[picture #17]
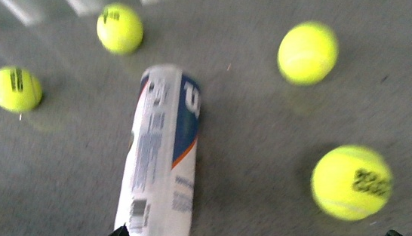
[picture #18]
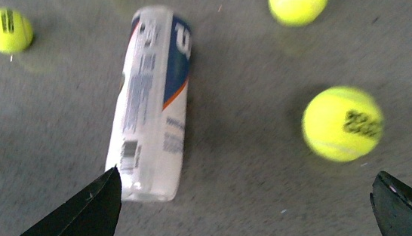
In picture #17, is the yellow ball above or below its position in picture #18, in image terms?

Below

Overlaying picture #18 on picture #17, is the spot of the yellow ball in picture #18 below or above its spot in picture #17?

Above

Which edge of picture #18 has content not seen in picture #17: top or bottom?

Bottom

